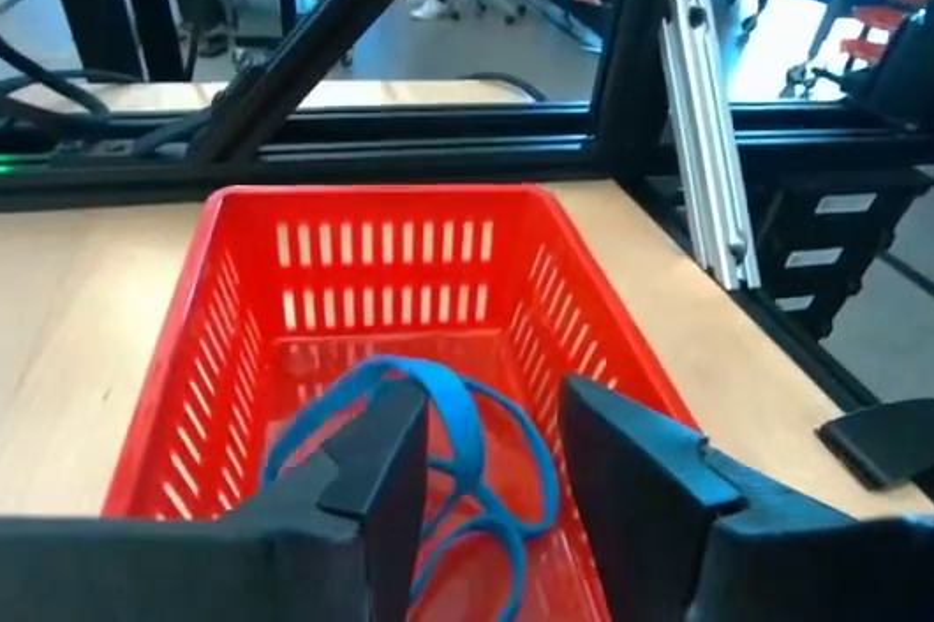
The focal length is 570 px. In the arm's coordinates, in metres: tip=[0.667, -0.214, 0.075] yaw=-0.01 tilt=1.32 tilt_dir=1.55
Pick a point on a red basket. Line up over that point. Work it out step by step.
Red basket: pixel (385, 203)
Spot straight below the gripper: (467, 586)
Offset right in the picture ≈ -0.030 m
Offset up in the picture ≈ 0.098 m
Picture right, in the arm's axes = (cos(yaw), sin(yaw)) = (cos(-0.01), sin(-0.01)) = (1.000, -0.010)
Picture up, in the arm's axes = (-sin(yaw), cos(yaw)) = (0.010, 1.000)
Move = offset right × picture right + offset up × picture up = -0.030 × (1.000, -0.010) + 0.098 × (0.010, 1.000) = (-0.029, 0.098) m
Target = tip + move = (0.667, -0.214) + (-0.029, 0.098) = (0.638, -0.116) m
Length of the move = √((-0.029)² + 0.098²) = 0.102 m
Lined up before moving (within 0.02 m)? 0.102 ≥ 0.02, so no
